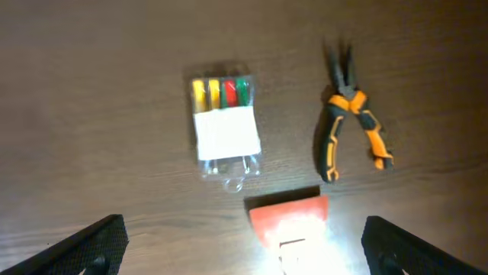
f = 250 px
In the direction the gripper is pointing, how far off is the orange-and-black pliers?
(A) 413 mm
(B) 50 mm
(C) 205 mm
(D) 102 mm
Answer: (C) 205 mm
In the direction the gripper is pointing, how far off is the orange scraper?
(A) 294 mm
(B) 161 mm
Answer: (B) 161 mm
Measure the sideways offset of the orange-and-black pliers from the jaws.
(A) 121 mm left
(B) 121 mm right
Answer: (B) 121 mm right
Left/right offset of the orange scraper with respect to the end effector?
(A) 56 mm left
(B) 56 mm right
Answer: (B) 56 mm right
